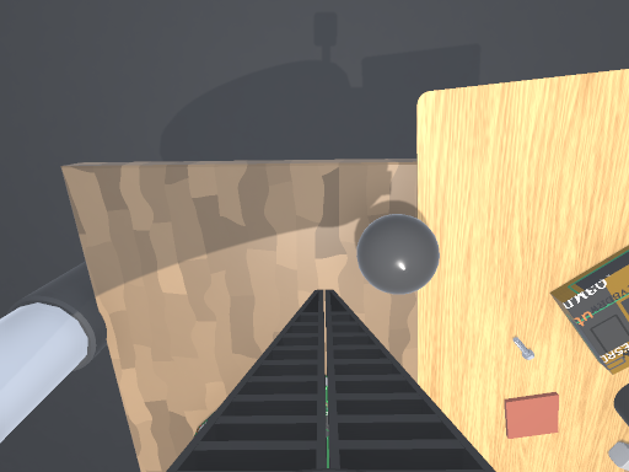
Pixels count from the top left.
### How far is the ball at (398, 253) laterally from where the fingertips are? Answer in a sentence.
The off-center distance of the ball at (398, 253) from the gripper centerline is 0.055 m to the right.

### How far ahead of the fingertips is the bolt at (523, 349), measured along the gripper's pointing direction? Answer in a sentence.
In the gripper's forward direction, the gap from the tips to the bolt at (523, 349) measures 0.132 m.

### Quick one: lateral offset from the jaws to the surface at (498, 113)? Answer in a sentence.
Taken left-right from the claw, the surface at (498, 113) is located 0.140 m to the right.

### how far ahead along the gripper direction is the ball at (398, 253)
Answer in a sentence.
Measured along the approach axis, the fingertips are short of the ball at (398, 253) by 0.086 m.

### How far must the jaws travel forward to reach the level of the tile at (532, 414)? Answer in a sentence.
The axial distance from the jaws to the tile at (532, 414) is 0.131 m.

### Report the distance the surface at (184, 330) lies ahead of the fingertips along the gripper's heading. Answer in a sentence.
Along the tool axis, the surface at (184, 330) sits beyond the tool tip by 0.148 m.

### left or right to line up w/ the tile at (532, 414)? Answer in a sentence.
To grasp the tile at (532, 414), the jaws have to slide right.

